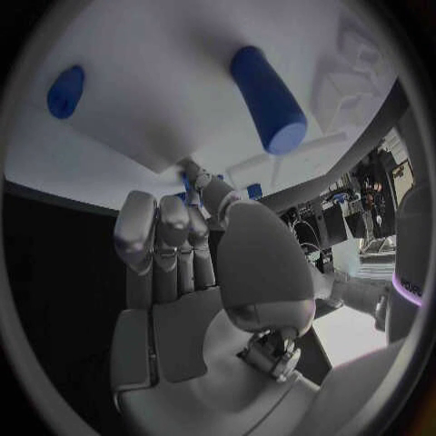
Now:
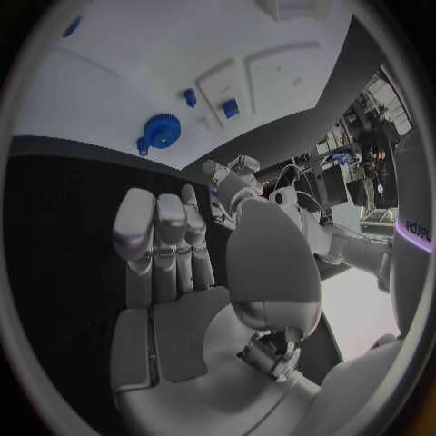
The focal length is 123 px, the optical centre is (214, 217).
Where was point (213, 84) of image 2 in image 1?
[245, 174]
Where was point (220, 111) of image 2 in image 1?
[244, 190]
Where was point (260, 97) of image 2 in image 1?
[281, 177]
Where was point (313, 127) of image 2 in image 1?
[320, 185]
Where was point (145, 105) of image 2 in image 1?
[172, 185]
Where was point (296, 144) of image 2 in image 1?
[302, 197]
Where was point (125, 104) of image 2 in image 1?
[151, 183]
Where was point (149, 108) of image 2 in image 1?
[176, 187]
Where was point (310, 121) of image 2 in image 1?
[318, 182]
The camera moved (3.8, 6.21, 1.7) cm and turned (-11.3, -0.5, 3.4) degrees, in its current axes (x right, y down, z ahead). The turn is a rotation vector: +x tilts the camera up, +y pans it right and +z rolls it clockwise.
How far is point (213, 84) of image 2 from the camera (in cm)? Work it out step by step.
Same point in image 1: (245, 174)
Lens distortion: too large to triangulate
Estimated depth: about 12.2 cm
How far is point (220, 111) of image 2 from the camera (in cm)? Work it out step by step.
Same point in image 1: (244, 190)
Lens distortion: too large to triangulate
Estimated depth: about 17.4 cm
